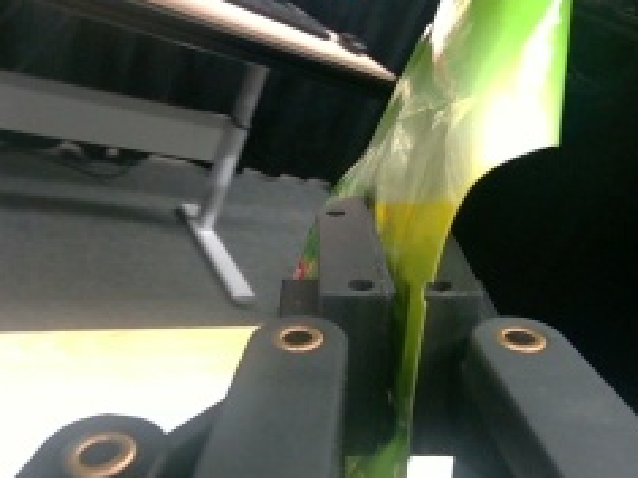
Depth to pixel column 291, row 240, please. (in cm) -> 213.8 cm.
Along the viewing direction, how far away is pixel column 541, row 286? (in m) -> 1.265 m.
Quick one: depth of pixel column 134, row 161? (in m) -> 2.175 m.
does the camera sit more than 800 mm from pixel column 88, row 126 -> Yep.
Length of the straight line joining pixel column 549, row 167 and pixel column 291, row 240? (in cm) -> 106.4 cm.
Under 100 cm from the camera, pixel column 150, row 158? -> Nope.
